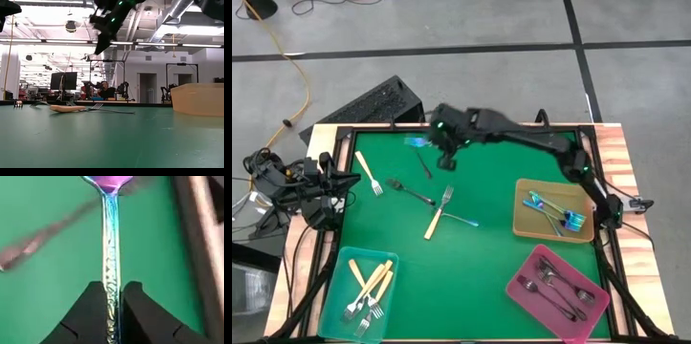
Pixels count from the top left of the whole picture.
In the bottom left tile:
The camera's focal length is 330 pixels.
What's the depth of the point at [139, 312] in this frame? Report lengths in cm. 8.3 centimetres.
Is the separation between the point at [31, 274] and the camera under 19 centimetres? No.
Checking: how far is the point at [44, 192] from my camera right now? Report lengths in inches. 12.7 inches.
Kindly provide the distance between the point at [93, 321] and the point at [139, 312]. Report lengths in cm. 1.3 centimetres.
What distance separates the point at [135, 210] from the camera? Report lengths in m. 0.354 metres.
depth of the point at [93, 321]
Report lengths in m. 0.076 metres.
